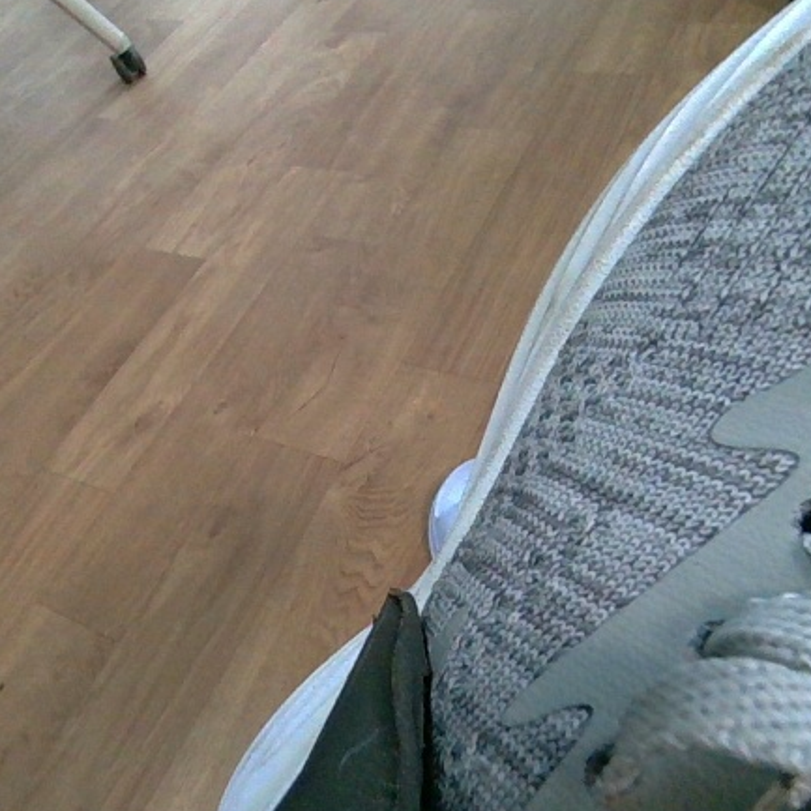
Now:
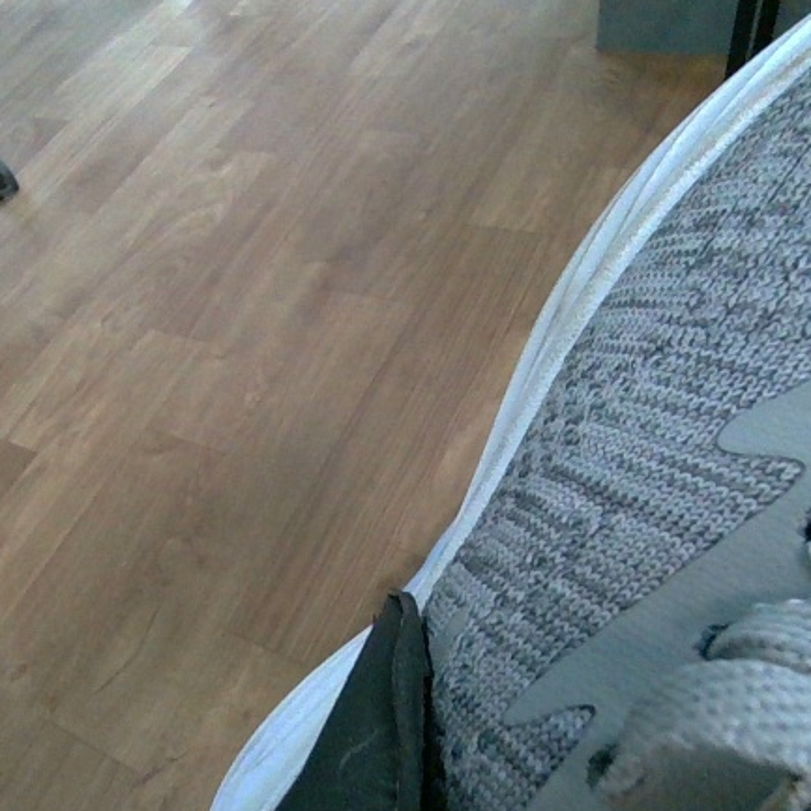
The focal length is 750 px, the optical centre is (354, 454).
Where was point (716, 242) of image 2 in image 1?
[707, 233]
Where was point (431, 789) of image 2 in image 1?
on the gripper
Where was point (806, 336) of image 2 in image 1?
[798, 326]
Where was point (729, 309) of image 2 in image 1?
[721, 301]
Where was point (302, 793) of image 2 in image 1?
on the gripper
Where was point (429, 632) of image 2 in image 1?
on the gripper
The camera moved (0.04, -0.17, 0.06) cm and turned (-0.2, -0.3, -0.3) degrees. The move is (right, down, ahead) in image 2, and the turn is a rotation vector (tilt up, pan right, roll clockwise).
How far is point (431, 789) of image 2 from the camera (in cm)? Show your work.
Same point in image 1: it moves with the camera, so can't triangulate
Depth ≈ 7.5 cm
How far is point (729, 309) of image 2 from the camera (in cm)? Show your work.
Same point in image 1: (721, 301)
Lens distortion: small
Without the rotation = (721, 301) rotated by (0.2, 0.3, 0.3) degrees = (727, 300)
Disparity in y = 300 − 309 = -9 px, too small to triangulate
Depth ≈ 8.3 cm
